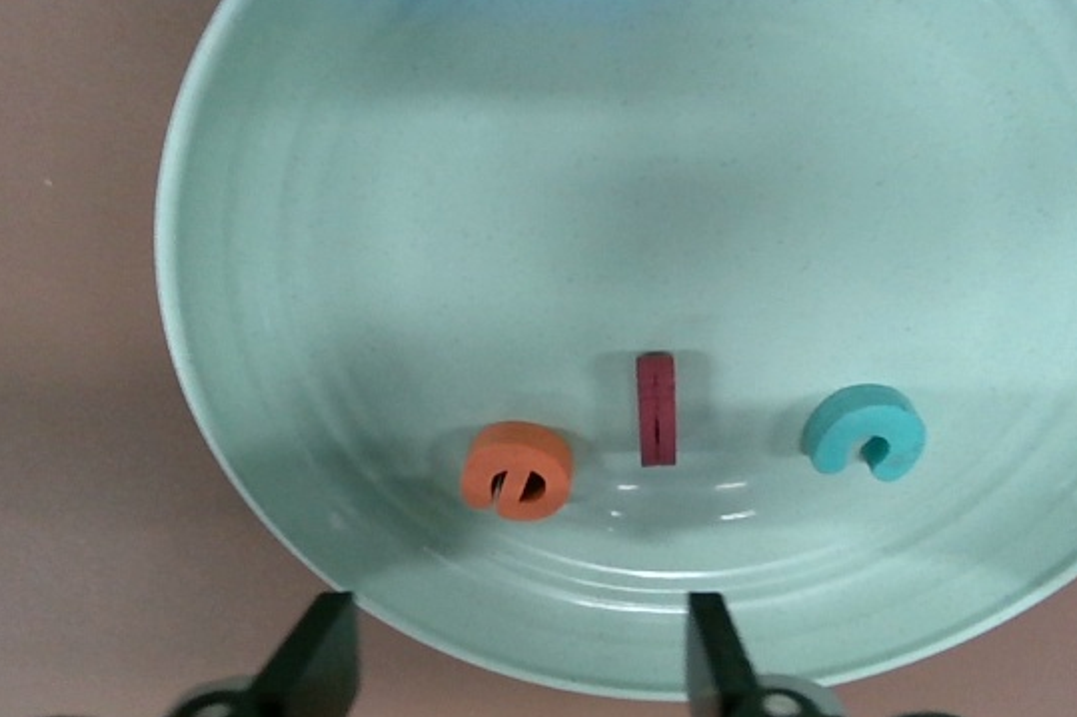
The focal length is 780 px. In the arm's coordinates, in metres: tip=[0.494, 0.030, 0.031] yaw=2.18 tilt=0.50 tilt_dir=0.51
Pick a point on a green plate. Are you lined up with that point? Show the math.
Green plate: pixel (724, 84)
Where the gripper would land: (532, 520)
Offset right in the image: about 0.039 m
Offset up in the image: about 0.102 m
Image right, in the arm's axes = (cos(yaw), sin(yaw)) = (cos(2.18), sin(2.18)) = (-0.572, 0.820)
Image up, in the arm's axes = (-sin(yaw), cos(yaw)) = (-0.820, -0.572)
Move = offset right * image right + offset up * image up = 0.039 * (-0.572, 0.820) + 0.102 * (-0.820, -0.572) = (-0.106, -0.026) m
New position = tip + move = (0.494, 0.030) + (-0.106, -0.026) = (0.388, 0.004) m
Length of the move = sqrt((-0.106)^2 + (-0.026)^2) = 0.109 m
Lined up (within 0.02 m)? 0.109 >= 0.02, so no
